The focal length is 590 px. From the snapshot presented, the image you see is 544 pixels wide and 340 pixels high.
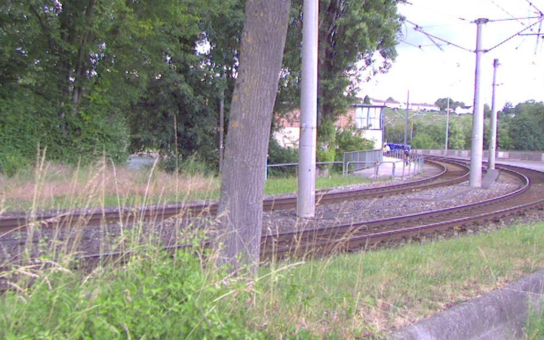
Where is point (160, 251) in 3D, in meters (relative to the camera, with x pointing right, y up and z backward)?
(-1.66, -1.17, -8.64)

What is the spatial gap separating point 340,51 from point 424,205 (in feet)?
43.6

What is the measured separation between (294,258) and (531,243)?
298 cm

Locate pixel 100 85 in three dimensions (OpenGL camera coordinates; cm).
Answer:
(-585, 277, -1961)

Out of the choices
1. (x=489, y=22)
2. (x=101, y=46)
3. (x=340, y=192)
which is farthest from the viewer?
(x=489, y=22)

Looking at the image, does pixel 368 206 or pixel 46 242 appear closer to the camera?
pixel 46 242

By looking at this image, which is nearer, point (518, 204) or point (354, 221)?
point (354, 221)

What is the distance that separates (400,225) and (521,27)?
47.9 feet

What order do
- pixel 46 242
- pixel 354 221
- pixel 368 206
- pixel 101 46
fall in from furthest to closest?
pixel 101 46, pixel 368 206, pixel 354 221, pixel 46 242

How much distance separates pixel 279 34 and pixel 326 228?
7723 millimetres

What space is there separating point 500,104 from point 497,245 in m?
33.4

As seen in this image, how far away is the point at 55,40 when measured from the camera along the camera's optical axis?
17111 mm

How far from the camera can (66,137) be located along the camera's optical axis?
19124mm

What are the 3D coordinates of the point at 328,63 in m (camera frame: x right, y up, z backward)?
(2.83, 5.32, -31.13)

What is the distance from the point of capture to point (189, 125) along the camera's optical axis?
105ft

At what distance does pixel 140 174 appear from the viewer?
56.3 ft

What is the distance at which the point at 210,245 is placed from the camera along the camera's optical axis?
915 cm

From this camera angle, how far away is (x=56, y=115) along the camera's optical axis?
18.8 metres

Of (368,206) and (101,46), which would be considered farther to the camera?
(101,46)

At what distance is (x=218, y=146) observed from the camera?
31257mm

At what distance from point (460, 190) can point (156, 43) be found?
11.7 meters

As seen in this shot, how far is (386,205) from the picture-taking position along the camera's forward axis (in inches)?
649

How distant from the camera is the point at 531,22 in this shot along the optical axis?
78.3 feet
